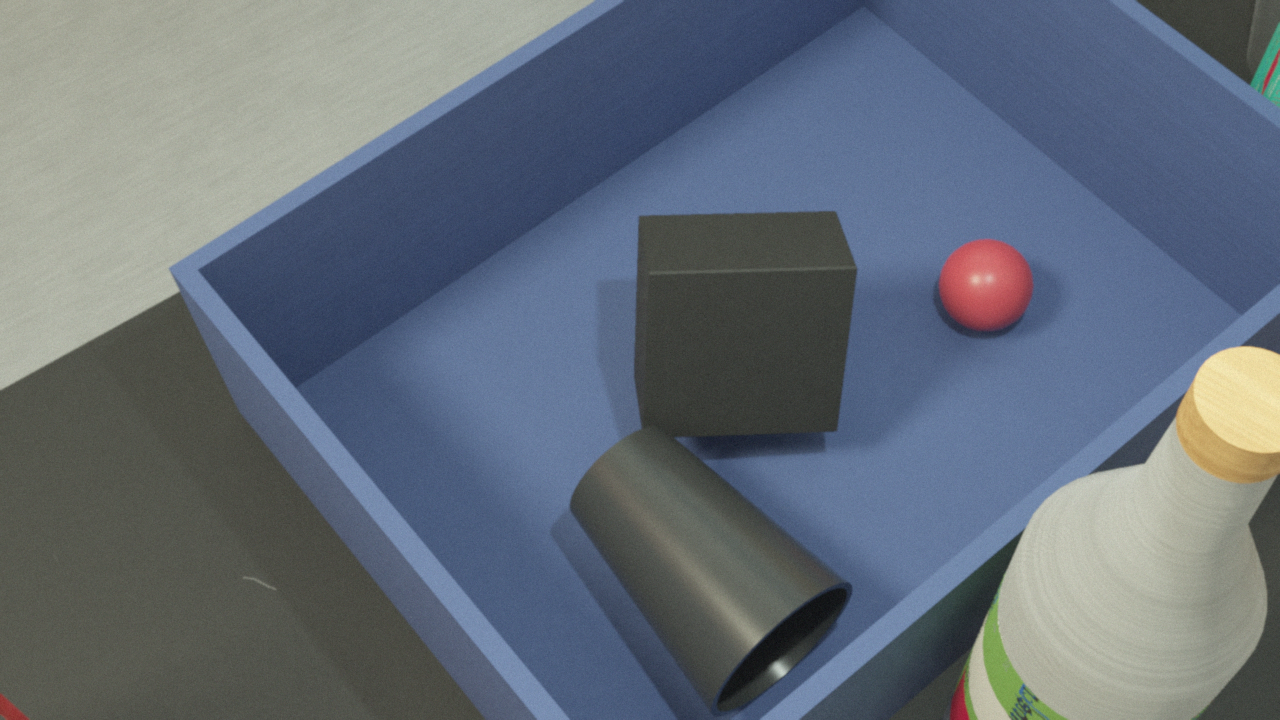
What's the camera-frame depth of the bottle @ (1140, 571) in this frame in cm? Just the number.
45.3
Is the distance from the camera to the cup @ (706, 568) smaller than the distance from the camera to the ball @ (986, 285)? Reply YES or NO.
YES.
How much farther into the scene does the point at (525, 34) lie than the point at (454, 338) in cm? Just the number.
105.2
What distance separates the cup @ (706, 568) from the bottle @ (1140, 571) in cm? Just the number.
20.7
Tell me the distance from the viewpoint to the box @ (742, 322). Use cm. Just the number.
65.9
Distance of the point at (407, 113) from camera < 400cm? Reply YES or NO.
YES.
